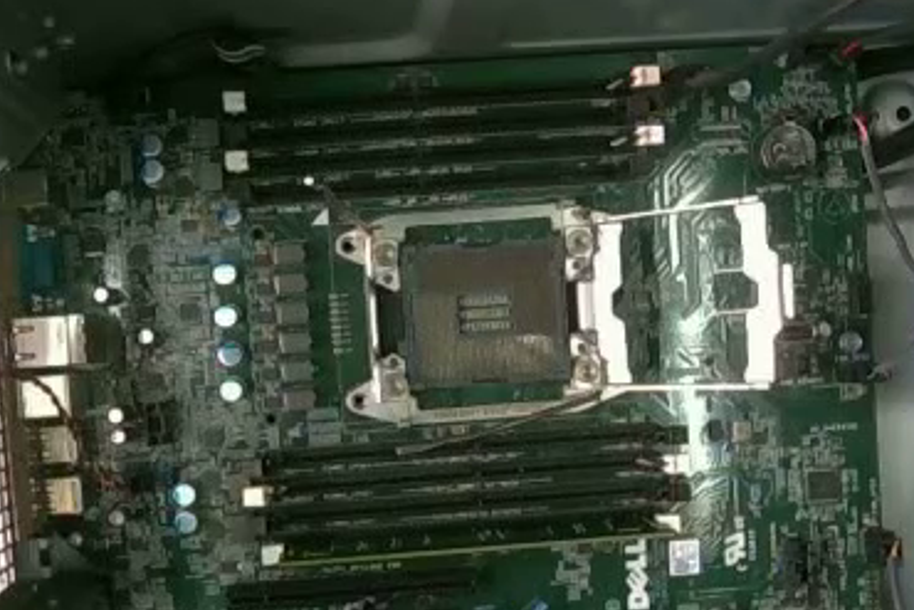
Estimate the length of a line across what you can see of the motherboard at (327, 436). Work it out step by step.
True size ≈ 30.2 cm
Opposite edges: (28, 450), (872, 413)
Size in the image = sqrt((872 - 28)^2 + (450 - 413)^2) = 845 px
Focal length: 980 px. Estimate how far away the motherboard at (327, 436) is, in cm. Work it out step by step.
Depth = focal length * true size / size in the image = 980 * 30.2 / 845 = 35.0 cm
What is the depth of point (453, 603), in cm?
35.4
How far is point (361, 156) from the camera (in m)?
0.35
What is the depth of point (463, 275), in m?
0.35
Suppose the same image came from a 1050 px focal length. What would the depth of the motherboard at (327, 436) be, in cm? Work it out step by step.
Depth = focal length * true size / size in the image = 1050 * 30.2 / 845 = 37.5 cm
